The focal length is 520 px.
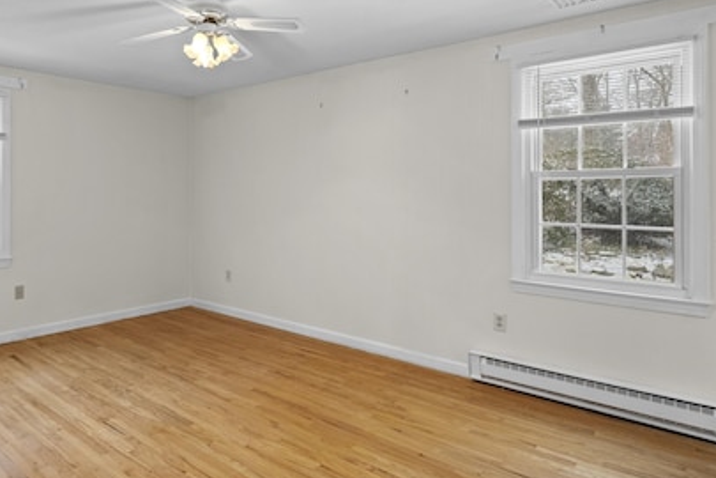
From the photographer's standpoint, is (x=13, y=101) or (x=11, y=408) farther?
(x=13, y=101)

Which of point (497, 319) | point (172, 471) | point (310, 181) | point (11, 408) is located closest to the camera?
point (172, 471)

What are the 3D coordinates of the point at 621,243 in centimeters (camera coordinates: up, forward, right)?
(-1, 358, 163)

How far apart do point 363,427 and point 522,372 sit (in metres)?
1.27

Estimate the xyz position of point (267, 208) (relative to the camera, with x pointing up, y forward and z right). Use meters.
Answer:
(0.33, 5.27, -0.94)

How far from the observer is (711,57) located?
3148mm

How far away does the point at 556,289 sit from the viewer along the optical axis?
3.74 metres

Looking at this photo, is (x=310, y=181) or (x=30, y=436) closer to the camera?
(x=30, y=436)

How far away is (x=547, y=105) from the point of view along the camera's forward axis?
12.2 feet

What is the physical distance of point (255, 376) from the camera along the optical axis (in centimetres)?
390

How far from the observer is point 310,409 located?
3373 mm

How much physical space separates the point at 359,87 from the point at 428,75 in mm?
658

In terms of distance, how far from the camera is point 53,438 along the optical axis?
2.78 meters

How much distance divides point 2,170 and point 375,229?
11.0 feet

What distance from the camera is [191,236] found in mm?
5982

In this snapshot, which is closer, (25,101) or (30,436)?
(30,436)

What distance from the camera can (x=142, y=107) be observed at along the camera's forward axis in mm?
5299

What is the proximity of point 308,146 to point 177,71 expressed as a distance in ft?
4.64

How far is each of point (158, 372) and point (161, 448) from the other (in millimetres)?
1195

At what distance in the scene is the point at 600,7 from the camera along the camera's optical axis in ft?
10.9

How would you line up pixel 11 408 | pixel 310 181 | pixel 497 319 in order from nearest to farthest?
pixel 11 408 < pixel 497 319 < pixel 310 181

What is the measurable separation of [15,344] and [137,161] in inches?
84.1

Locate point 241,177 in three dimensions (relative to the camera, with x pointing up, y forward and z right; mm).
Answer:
(665, 5453, -1272)
